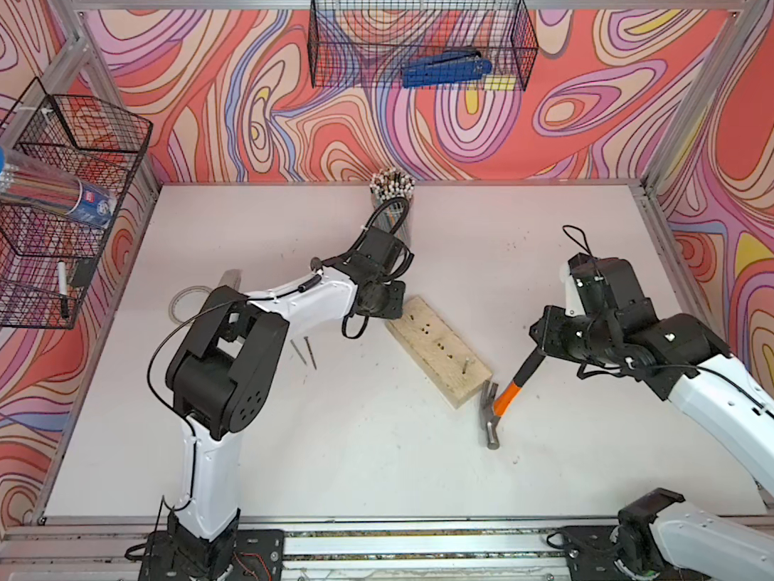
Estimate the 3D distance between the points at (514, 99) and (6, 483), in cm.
111.8
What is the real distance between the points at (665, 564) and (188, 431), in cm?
59.3
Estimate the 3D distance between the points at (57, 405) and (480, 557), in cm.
74.1
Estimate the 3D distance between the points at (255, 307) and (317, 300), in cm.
9.3
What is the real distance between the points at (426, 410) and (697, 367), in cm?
48.2
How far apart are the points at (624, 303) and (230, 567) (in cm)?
63.4
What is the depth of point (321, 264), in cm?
72.5
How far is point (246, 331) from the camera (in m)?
0.567
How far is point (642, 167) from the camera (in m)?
1.246
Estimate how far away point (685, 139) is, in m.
1.145
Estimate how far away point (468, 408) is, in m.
0.894
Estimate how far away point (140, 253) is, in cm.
111.0
